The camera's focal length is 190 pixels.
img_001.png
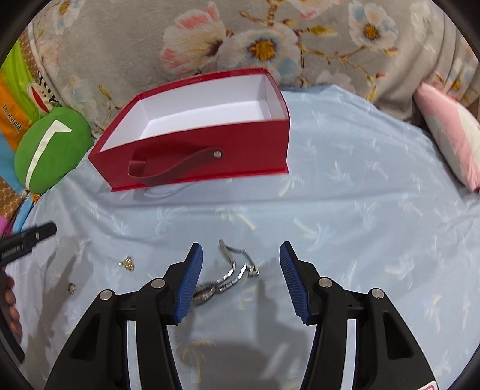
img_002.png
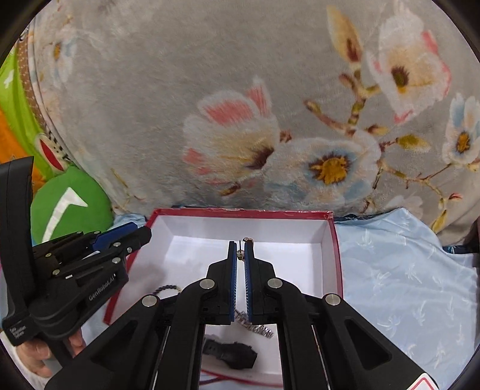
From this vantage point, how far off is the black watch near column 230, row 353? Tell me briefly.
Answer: Depth: 205 millimeters.
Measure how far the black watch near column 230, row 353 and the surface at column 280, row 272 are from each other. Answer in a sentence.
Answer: I get 161 millimeters.
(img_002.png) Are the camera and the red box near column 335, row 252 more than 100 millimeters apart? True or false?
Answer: True.
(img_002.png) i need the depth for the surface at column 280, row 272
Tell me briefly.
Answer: 301 millimeters.
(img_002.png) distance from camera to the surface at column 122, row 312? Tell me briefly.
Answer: Around 225 millimeters.
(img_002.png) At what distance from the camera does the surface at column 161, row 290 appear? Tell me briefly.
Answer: Depth: 306 millimeters.
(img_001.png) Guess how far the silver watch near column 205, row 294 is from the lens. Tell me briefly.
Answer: Around 154 millimeters.
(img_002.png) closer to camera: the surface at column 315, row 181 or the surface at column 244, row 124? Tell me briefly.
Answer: The surface at column 244, row 124, I think.
